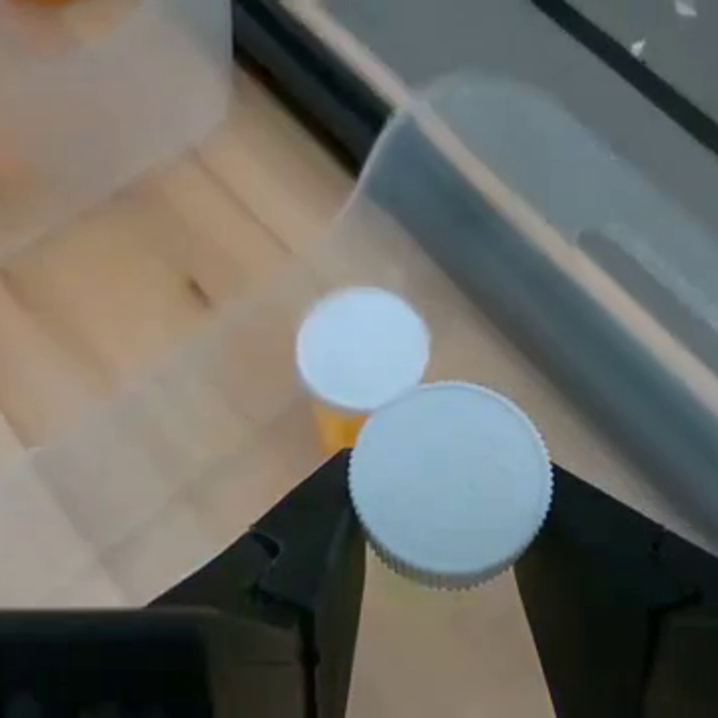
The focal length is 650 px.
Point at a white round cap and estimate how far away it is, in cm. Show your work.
Pixel: (361, 332)
Endpoints: (298, 350), (427, 350)
Size in pixels = 427 - 298 = 129 px
Actual size ≈ 2.5 cm
Depth = focal length × actual size / size in pixels = 650 × 2.5 / 129 = 12.6 cm
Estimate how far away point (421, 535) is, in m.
0.082
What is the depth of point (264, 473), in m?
0.182
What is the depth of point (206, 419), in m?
0.186
